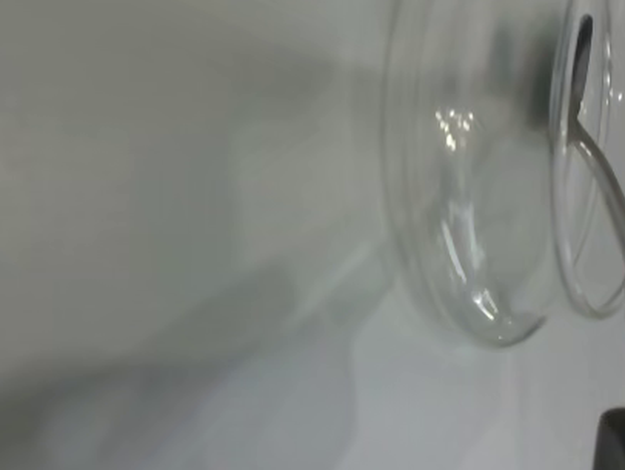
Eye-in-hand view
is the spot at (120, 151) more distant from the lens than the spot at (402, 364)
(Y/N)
N.

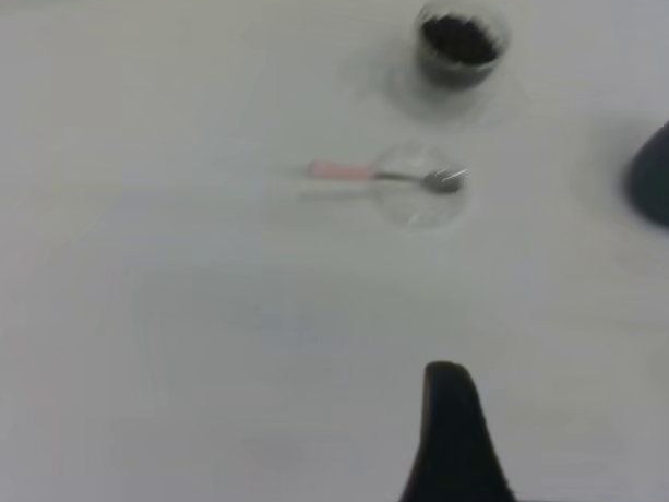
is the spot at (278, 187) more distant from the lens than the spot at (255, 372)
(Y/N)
Y.

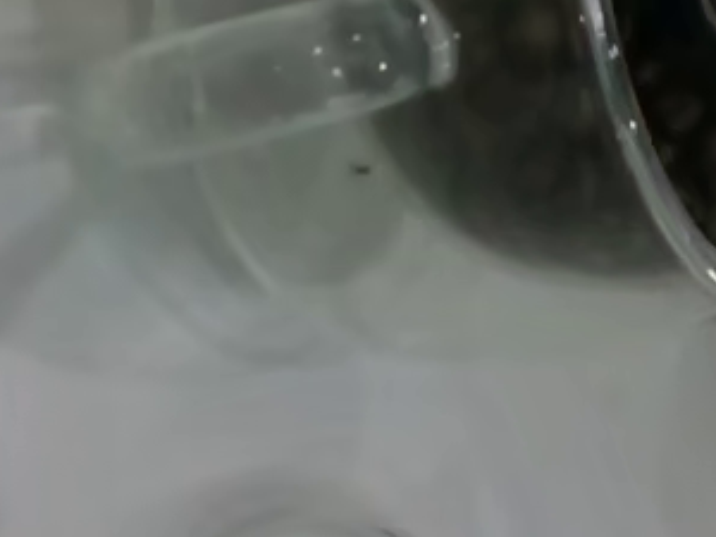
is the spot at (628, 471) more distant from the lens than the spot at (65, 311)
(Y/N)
Y.

